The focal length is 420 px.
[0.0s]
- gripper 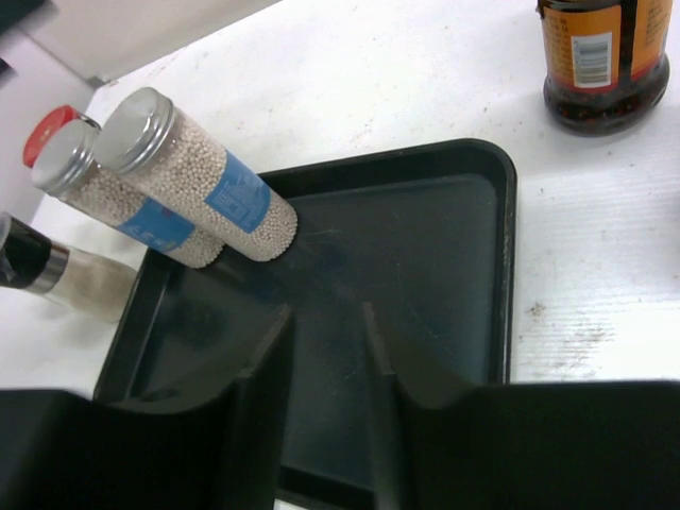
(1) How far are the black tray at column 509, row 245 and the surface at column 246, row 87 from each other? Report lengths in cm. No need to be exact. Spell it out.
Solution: thirty-nine centimetres
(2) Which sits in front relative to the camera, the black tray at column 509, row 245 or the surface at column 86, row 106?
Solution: the black tray at column 509, row 245
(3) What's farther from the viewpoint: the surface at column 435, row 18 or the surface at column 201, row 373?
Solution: the surface at column 435, row 18
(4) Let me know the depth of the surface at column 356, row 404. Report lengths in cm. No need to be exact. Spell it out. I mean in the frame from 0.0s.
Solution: twenty-seven centimetres
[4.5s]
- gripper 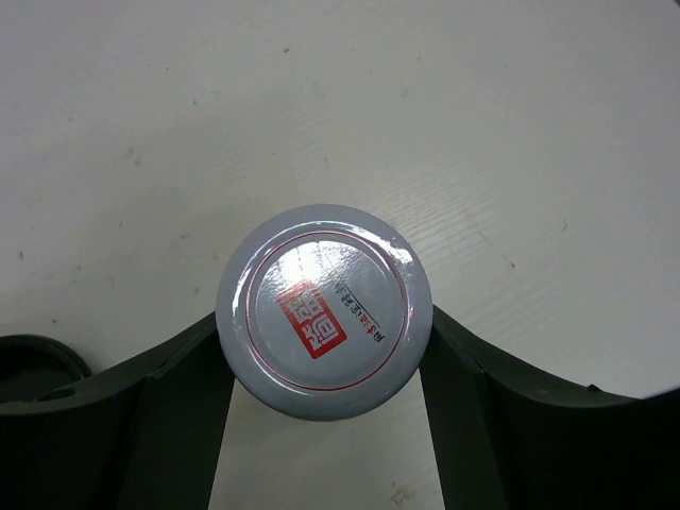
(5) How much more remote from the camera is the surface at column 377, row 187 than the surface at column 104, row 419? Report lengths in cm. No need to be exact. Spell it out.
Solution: sixteen centimetres
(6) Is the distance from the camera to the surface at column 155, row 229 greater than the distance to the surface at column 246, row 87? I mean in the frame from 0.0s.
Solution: nope
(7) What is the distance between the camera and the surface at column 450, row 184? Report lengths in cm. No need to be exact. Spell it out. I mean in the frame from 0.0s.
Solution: thirty centimetres
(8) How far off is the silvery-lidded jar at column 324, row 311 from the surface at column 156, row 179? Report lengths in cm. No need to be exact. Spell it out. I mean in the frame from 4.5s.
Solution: sixteen centimetres
